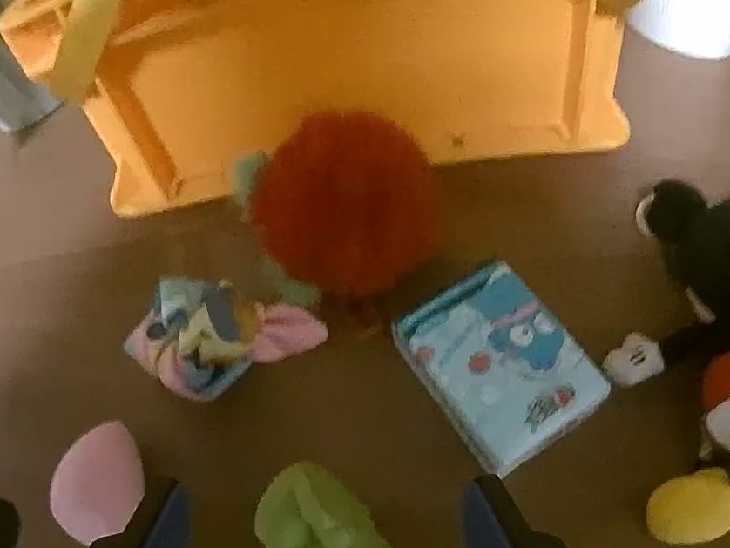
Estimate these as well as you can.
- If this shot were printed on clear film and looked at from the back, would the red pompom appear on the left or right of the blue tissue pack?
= right
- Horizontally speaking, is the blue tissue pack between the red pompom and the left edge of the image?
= no
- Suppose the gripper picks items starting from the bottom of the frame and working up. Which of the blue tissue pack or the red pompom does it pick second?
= the red pompom
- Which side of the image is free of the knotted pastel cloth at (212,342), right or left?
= right
